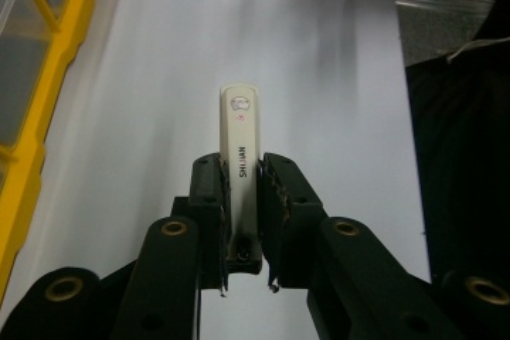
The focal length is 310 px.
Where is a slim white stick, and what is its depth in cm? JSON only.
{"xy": [240, 145], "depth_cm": 9.4}
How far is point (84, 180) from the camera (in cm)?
25.3
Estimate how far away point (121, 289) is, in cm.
6.4
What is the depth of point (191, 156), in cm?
26.5
